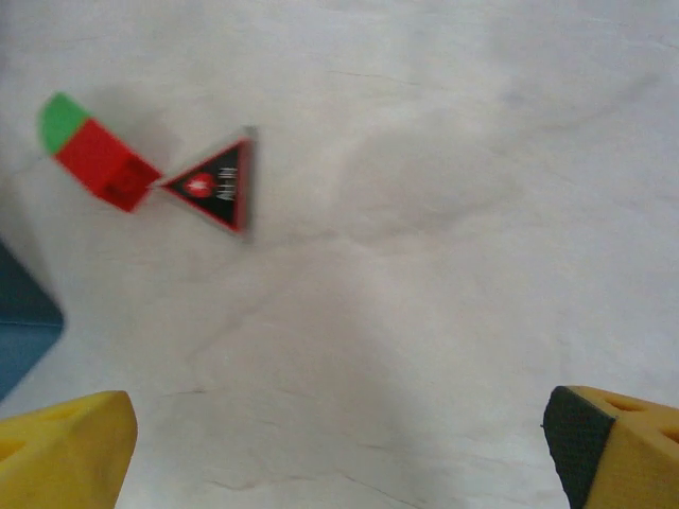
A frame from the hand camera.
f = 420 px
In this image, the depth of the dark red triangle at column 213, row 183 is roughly 23.9 cm.
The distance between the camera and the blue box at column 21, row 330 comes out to 20.9 cm.
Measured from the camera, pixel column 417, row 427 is 20.4 cm away.
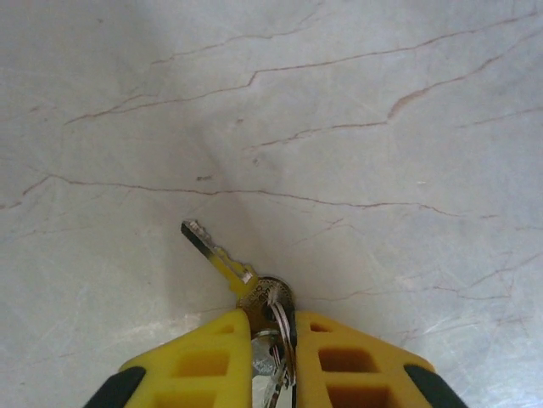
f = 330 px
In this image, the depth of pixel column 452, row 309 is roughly 9.2 cm.
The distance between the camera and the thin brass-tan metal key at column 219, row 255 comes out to 9.1 cm.
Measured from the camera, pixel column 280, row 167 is 8.6 cm away.
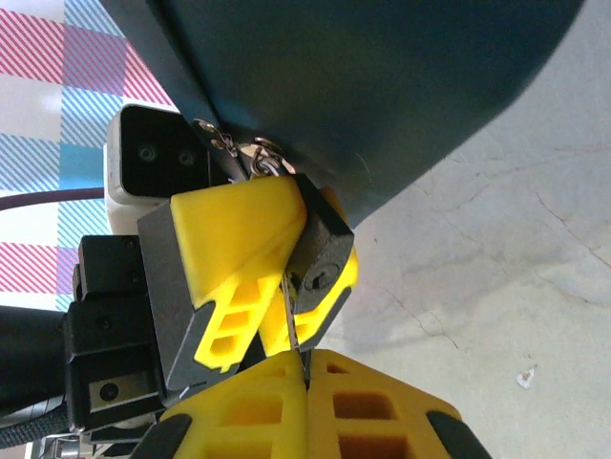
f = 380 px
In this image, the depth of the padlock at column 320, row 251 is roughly 9.8 cm.
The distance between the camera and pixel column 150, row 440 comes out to 5.7 cm.
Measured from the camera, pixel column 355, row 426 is 5.9 cm away.
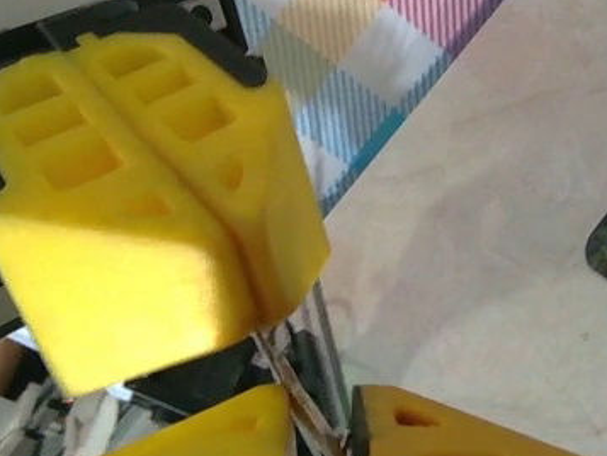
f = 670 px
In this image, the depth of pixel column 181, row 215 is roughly 8.5 cm.
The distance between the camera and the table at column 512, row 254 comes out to 45.3 cm.
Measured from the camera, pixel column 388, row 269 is 57.6 cm away.
